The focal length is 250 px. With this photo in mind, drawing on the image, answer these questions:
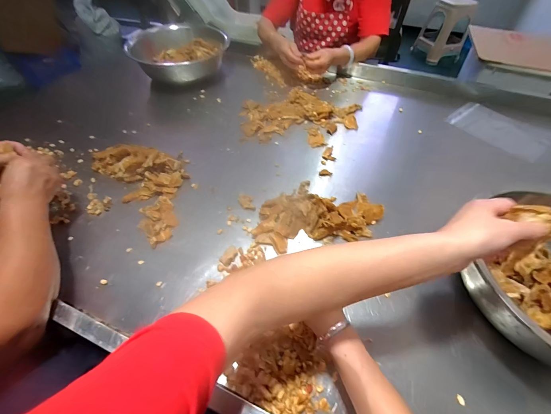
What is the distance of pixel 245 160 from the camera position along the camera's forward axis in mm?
695

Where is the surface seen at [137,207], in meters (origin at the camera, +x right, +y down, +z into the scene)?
(-0.323, 0.001, 0.586)

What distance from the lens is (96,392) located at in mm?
151

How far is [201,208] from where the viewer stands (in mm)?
581

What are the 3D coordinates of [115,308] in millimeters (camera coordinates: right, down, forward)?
(-294, 185, 458)

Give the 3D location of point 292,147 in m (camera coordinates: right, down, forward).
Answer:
(0.049, -0.172, 0.727)

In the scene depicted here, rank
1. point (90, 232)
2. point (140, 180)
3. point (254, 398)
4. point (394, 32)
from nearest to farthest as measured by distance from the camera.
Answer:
point (254, 398) < point (90, 232) < point (140, 180) < point (394, 32)

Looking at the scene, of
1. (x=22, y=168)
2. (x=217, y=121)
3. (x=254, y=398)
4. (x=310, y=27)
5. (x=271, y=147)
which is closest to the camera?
(x=254, y=398)

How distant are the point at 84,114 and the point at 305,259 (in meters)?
1.518

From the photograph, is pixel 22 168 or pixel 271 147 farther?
pixel 271 147

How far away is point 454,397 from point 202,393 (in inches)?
15.60

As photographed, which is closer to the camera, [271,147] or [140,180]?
[140,180]

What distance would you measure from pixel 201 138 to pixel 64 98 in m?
0.847

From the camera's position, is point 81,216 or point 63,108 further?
point 63,108

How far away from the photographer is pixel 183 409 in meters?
0.157

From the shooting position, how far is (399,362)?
394 mm

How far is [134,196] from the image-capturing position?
1.988 ft

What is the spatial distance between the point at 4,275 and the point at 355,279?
491mm

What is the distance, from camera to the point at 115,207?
60.3cm

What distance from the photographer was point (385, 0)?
0.902 m

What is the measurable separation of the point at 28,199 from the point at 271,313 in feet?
1.637

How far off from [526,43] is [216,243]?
2.780 meters

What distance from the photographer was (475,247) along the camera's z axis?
246 mm
